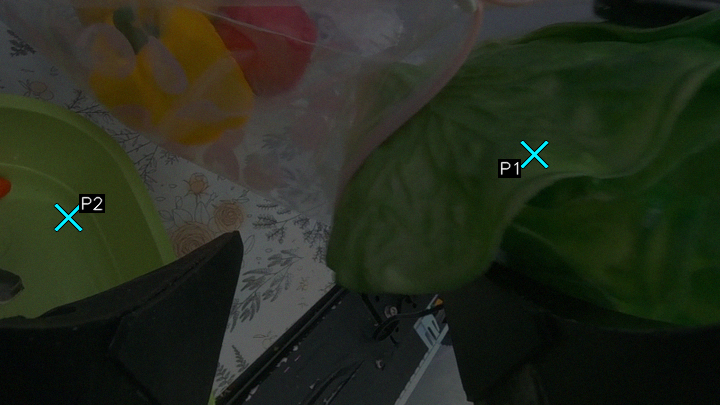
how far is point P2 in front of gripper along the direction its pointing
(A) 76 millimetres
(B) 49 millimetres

(A)

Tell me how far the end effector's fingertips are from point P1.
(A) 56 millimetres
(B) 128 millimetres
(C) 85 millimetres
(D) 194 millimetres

(C)

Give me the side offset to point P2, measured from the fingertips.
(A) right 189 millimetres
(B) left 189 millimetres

(B)

